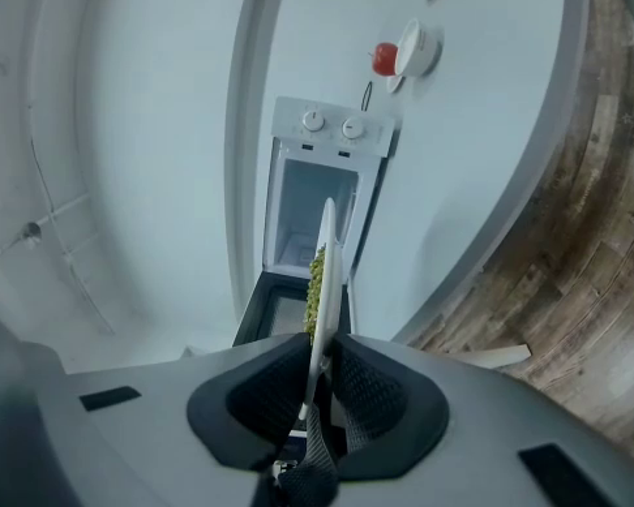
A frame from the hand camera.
I want to know how far the surface at <218, 326> is from the camera. Give it in cm. -> From where the picture was taken, the surface at <218, 326> is about 206 centimeters away.
Does the camera see the surface at <271, 270> from a shorter distance than the surface at <270, 112>? -> yes
What's the distance to the surface at <201, 309> from the camera position (cm)? -> In camera coordinates, the surface at <201, 309> has a depth of 191 centimeters.
